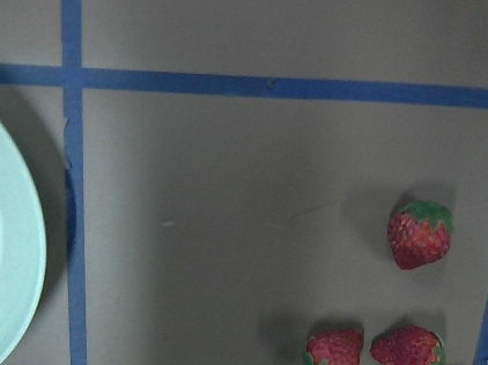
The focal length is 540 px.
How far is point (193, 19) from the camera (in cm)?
26.0
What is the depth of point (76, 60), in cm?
26.5
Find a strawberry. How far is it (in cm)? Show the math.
Pixel: (421, 229)
Endpoints: (390, 242), (451, 222)
Size in the image = sqrt((451 - 390)^2 + (242 - 222)^2) = 64 px
Physical size ≈ 3.1 cm
Depth = focal length * physical size / size in the image = 540 * 3.1 / 64 = 26.2 cm
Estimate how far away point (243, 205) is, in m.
0.288
